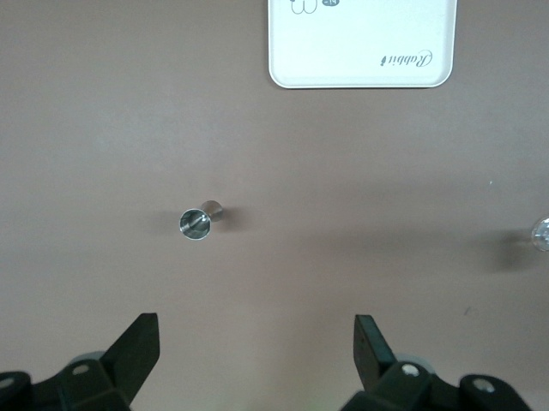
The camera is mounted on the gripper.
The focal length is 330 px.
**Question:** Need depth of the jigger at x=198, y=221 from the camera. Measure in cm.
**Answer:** around 51.2 centimeters

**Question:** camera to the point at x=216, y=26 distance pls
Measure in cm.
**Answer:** around 55.6 centimeters

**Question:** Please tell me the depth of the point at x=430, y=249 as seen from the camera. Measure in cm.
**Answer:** around 61.5 centimeters

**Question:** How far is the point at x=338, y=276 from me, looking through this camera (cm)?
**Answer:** around 62.5 centimeters

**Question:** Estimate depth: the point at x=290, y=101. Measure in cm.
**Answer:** around 57.5 centimeters

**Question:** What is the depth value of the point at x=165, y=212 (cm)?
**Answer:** around 60.8 centimeters

